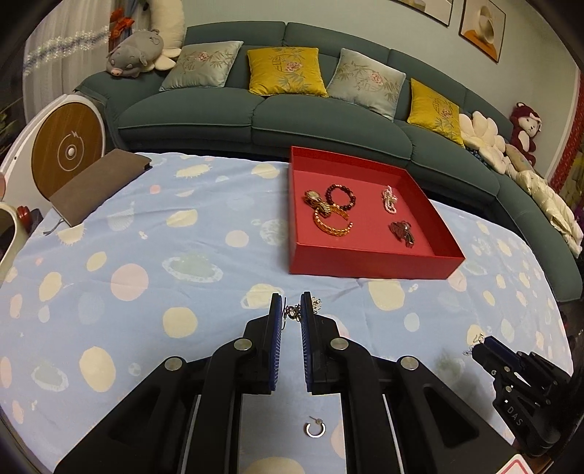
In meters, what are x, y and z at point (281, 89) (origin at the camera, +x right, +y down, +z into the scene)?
(-0.058, -0.797, 0.956)

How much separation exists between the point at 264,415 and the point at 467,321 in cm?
28.4

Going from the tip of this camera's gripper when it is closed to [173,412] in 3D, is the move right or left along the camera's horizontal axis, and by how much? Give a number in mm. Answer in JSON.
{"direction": "left", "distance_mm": 33}

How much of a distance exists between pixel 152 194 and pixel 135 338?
232mm

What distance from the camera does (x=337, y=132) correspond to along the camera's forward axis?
0.813 metres

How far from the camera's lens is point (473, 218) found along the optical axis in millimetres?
436

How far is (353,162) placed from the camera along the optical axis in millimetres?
397

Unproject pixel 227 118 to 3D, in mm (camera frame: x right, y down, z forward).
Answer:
(-264, -513, 785)

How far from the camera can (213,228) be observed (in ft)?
0.915

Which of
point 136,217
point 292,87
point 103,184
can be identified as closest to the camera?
point 136,217

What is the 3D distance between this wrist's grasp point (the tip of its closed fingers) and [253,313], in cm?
9.5

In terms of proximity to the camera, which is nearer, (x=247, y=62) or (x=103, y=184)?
(x=103, y=184)

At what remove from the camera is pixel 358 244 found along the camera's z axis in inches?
11.85

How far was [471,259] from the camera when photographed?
32.7cm

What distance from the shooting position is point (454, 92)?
1.057 metres

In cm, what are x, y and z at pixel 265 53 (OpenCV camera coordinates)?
(-15.6, -107.3, 92.2)

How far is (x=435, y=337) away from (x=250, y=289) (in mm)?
224

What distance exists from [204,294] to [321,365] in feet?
0.580

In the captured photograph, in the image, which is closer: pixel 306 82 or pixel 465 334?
pixel 465 334

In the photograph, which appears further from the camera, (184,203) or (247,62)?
(247,62)

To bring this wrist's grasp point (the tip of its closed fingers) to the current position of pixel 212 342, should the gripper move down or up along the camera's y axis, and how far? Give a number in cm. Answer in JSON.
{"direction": "down", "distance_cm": 5.4}

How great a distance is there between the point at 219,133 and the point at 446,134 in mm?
1254

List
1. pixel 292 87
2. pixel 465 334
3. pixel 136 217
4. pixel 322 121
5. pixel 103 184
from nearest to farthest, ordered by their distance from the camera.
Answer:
1. pixel 465 334
2. pixel 136 217
3. pixel 103 184
4. pixel 322 121
5. pixel 292 87

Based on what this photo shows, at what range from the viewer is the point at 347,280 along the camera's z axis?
0.839ft

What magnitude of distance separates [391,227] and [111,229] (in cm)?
42.0

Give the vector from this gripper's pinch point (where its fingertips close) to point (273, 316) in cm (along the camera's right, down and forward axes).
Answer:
(-0.9, -0.3, -3.3)

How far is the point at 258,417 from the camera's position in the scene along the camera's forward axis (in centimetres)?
14.4
